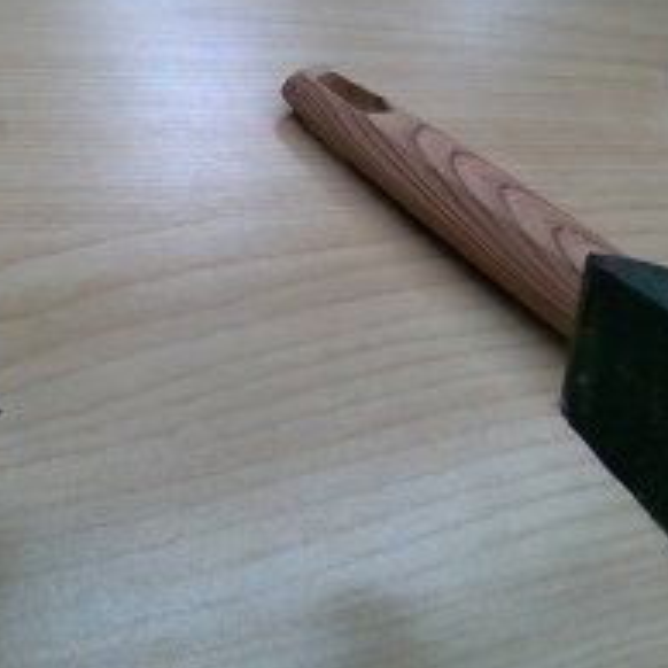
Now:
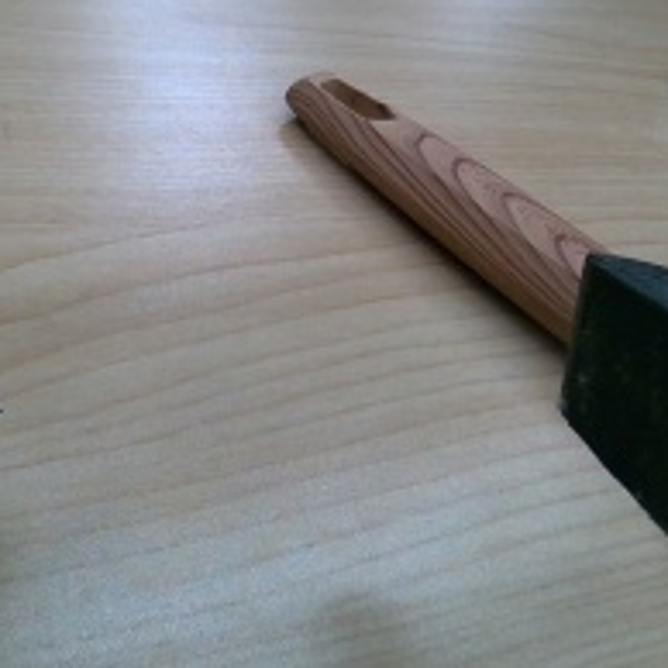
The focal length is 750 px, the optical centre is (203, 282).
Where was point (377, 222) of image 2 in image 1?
[374, 215]
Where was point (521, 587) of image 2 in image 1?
[521, 580]
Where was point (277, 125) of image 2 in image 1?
[273, 119]
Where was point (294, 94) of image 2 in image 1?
[290, 88]
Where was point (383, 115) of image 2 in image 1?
[380, 108]
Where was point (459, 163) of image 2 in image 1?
[456, 155]
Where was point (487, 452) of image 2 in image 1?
[486, 445]
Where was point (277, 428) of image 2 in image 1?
[274, 424]
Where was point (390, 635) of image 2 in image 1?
[389, 629]
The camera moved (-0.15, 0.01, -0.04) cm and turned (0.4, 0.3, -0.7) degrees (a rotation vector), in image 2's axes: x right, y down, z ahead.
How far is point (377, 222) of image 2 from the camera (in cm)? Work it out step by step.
Match in image 1: (374, 215)
Lens distortion: small
Without the rotation = (374, 215) rotated by (-0.4, -0.3, 0.7) degrees = (371, 222)
Shift in x = 371 - 377 = -6 px, too small to triangulate
Depth by eye ≈ 18.0 cm
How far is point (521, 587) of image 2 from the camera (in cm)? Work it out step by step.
Match in image 1: (521, 580)
Lens distortion: small
Without the rotation = (521, 580) rotated by (-0.4, -0.3, 0.7) degrees = (514, 589)
Shift in x = 514 - 521 = -7 px, too small to triangulate
Depth by eye ≈ 12.3 cm
